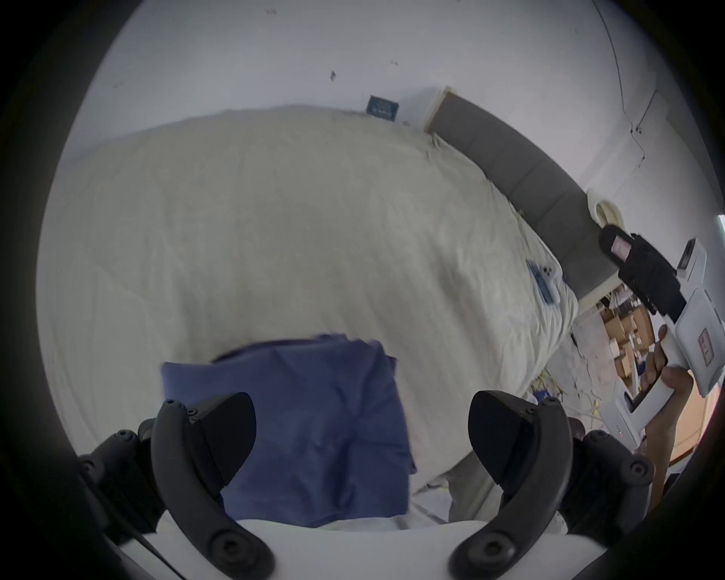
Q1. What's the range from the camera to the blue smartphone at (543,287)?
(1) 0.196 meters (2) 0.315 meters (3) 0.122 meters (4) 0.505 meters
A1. 4

